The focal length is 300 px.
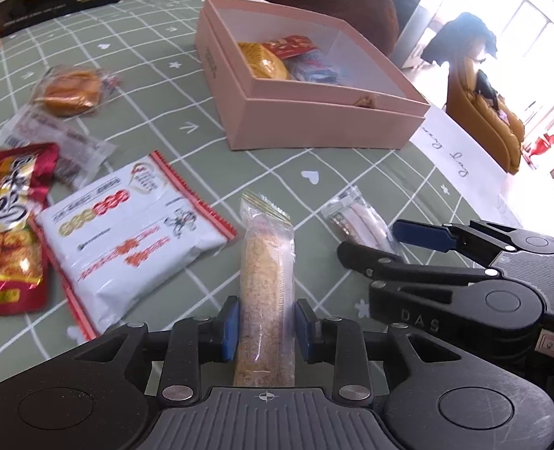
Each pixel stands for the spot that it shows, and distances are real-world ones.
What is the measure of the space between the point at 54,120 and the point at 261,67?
183mm

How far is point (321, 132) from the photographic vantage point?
0.824 feet

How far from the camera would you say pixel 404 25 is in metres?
1.51

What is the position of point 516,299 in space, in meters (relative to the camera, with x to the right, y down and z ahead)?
(0.115, 0.034, 0.105)

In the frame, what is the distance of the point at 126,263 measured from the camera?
0.14 metres

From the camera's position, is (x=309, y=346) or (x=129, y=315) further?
(x=129, y=315)

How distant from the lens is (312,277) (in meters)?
0.20

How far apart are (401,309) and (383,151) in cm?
21.3

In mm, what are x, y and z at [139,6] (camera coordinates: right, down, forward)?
(-219, -361, 353)

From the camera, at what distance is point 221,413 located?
53 millimetres

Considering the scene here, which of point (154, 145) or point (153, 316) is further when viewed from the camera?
point (154, 145)

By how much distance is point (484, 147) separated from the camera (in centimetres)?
148.0

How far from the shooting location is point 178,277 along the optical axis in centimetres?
16.7

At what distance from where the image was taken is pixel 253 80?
0.18 metres

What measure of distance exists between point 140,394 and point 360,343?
0.204 feet

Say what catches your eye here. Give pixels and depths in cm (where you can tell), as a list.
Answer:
- long clear-wrapped crumbly snack bar (266,273)
- clear-wrapped dark snack (52,139)
- white packet (133,225): 15.6 cm

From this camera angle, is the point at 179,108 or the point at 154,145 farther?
the point at 179,108

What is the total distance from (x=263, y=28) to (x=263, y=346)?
363 millimetres
